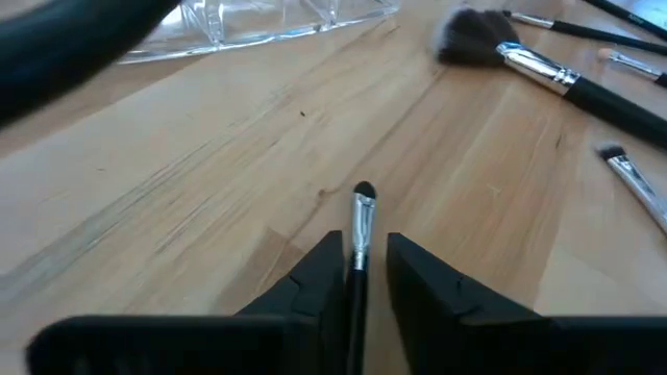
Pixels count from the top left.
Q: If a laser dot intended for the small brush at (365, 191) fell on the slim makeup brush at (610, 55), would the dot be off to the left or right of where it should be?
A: right
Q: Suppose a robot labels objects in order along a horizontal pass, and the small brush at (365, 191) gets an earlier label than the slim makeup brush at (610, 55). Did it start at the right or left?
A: left
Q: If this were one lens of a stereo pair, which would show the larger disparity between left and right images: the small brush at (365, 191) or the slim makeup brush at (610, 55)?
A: the small brush
